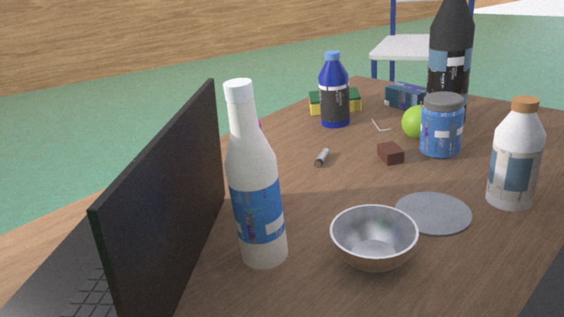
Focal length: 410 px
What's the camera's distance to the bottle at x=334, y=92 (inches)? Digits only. 32.4
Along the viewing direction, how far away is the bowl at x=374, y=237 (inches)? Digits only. 21.0
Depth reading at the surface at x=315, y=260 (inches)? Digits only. 20.4
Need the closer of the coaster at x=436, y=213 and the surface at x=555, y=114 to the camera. coaster at x=436, y=213
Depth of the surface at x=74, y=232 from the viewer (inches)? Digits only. 23.9
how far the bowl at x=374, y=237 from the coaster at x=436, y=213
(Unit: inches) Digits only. 4.0
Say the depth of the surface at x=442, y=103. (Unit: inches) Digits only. 25.9
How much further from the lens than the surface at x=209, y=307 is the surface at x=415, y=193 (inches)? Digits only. 5.8
